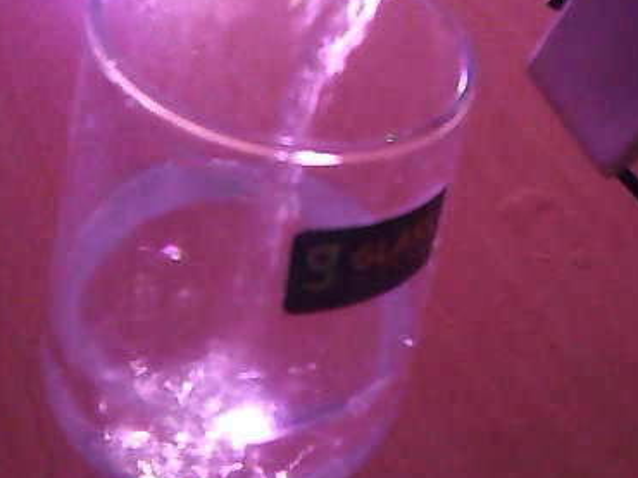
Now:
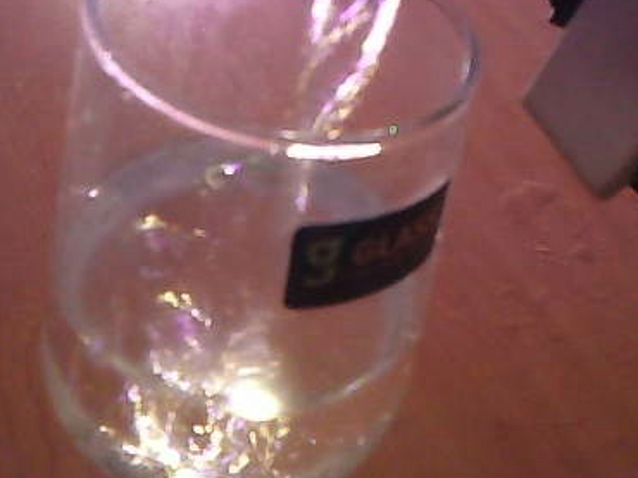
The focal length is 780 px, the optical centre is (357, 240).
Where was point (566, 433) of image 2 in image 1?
[563, 440]
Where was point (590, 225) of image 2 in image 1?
[587, 232]
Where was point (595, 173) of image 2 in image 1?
moved
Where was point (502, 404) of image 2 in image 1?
[499, 411]
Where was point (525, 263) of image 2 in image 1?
[522, 269]
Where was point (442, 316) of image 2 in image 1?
[439, 323]
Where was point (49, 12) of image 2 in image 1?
[48, 19]
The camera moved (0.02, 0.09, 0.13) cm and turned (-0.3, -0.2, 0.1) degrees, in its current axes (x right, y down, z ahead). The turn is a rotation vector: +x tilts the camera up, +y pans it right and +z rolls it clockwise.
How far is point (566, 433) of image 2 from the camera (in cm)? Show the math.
In image 1: (563, 440)
Lens distortion: small
Corrected for the turn = (563, 440) rotated by (0.3, 0.2, -0.1) degrees = (566, 435)
Shift in y = 435 - 433 = 2 px, too small to triangulate
Estimated depth ≈ 33.5 cm
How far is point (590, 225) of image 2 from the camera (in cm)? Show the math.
In image 1: (587, 232)
Lens distortion: small
Corrected for the turn = (587, 232) rotated by (0.3, 0.2, -0.1) degrees = (590, 228)
Shift in y = 228 - 225 = 3 px, too small to triangulate
Estimated depth ≈ 42.9 cm
